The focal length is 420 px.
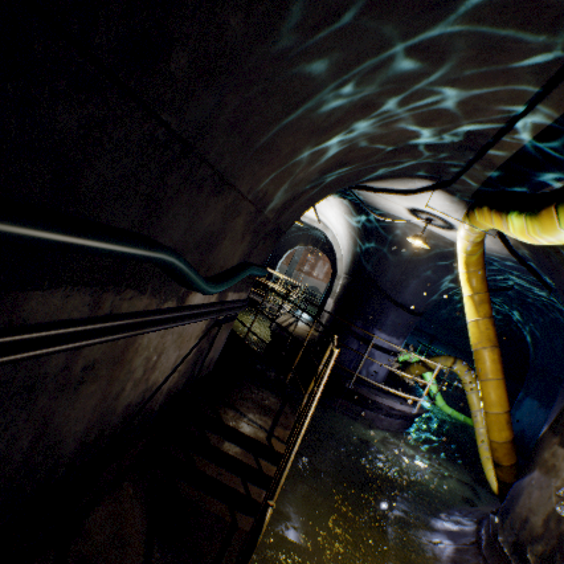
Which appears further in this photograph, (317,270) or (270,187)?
(317,270)

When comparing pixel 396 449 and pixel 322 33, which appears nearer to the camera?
pixel 322 33

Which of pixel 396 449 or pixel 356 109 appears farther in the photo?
pixel 396 449

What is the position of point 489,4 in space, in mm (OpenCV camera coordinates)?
(1130, -1504, 2381)

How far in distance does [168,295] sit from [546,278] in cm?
816

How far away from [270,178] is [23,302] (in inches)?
94.6

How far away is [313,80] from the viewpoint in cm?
267

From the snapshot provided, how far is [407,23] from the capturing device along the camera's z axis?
2450mm

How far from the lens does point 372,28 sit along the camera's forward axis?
240 cm

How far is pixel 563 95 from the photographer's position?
2.96 metres

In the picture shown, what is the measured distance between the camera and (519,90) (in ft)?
10.8

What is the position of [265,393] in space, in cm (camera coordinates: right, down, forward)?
(-24, 166, 618)

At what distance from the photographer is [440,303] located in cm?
1820

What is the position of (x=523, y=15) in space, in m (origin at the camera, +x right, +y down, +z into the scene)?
(1.37, -1.50, 2.47)

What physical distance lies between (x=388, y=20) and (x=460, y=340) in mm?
18152

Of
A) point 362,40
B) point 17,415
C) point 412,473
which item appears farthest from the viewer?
point 412,473

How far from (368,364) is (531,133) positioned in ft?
26.5

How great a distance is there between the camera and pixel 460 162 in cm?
509

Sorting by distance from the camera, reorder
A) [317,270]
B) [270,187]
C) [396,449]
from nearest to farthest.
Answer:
1. [270,187]
2. [396,449]
3. [317,270]

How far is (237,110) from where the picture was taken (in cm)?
244

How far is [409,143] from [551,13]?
217 cm

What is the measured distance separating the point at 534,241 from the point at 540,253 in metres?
3.36

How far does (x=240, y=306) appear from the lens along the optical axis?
5753 mm
